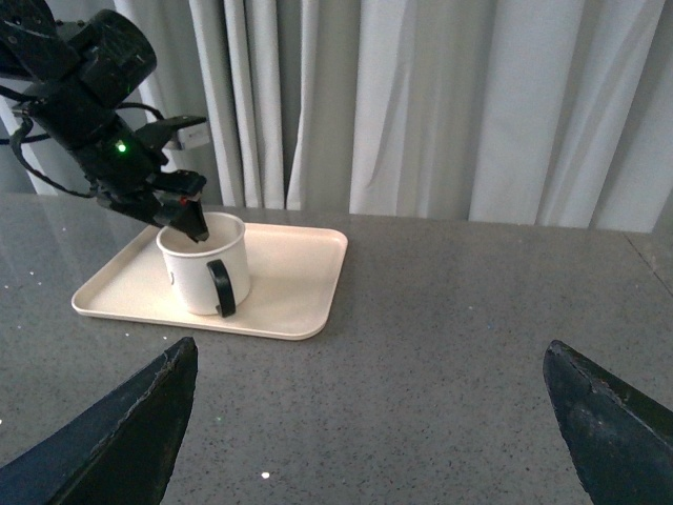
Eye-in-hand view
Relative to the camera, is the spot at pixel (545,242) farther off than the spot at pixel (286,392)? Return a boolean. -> True
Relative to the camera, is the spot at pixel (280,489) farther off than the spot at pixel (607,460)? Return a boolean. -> True
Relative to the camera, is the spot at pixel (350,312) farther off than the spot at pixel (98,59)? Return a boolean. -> True
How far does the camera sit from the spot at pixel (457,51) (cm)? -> 53.5 cm or so.
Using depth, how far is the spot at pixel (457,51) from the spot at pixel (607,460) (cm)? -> Around 55.8 cm, point to point.
